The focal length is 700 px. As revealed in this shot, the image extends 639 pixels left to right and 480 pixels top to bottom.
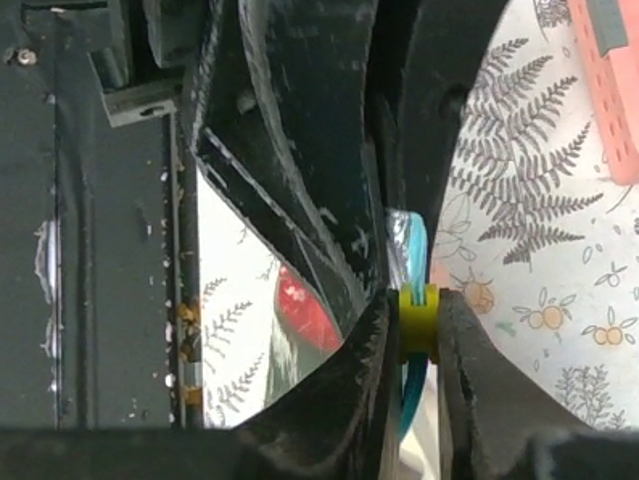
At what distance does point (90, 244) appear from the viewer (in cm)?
41.2

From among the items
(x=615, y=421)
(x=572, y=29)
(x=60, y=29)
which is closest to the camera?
(x=615, y=421)

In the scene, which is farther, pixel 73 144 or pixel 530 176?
pixel 73 144

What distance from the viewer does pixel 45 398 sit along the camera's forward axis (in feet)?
1.320

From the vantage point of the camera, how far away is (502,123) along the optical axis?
398mm

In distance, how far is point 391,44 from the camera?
0.123 meters

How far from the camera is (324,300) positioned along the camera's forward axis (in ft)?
0.606

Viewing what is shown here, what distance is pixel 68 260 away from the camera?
0.411m

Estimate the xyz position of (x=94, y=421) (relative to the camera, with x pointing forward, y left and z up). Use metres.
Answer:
(0.399, 0.119, -0.097)

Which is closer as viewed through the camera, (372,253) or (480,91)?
(372,253)

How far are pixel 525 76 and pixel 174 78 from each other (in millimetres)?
283

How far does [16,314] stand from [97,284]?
0.045 metres

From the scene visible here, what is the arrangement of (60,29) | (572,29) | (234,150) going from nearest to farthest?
(234,150), (572,29), (60,29)

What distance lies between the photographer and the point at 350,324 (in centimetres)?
17.4

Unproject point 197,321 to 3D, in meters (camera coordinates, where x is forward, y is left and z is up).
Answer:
(0.402, 0.066, -0.045)

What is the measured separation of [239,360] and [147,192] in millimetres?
108

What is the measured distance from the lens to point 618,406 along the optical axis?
1.221ft

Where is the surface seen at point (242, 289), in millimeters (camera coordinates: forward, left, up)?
(402, 42, -27)

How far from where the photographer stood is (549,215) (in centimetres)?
38.9

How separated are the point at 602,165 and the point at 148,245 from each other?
10.43 inches

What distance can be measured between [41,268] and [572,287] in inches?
11.70

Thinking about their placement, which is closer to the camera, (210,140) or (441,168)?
(441,168)

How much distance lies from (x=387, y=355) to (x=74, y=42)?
1.248 ft
